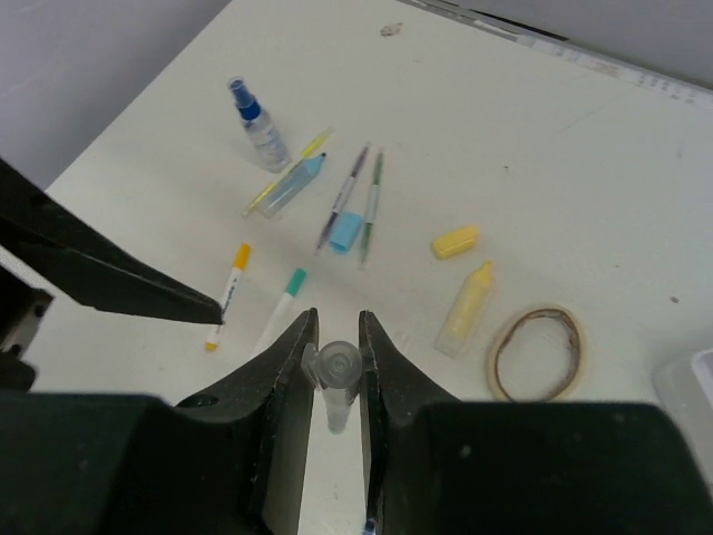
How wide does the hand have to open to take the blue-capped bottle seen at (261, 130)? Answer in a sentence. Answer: I'd estimate 2.9 cm.
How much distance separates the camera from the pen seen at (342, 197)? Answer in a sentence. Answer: The depth is 49.5 cm.
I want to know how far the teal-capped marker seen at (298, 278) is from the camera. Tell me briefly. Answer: Around 46.8 cm.
